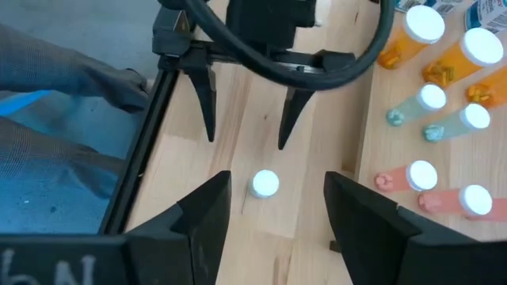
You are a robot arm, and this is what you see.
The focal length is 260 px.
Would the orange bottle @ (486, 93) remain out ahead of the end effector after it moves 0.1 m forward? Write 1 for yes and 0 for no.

1

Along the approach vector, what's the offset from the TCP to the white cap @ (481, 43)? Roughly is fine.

20 cm

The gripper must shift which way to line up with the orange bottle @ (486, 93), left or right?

right

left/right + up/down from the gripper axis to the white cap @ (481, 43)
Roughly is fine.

right 24 cm; up 6 cm

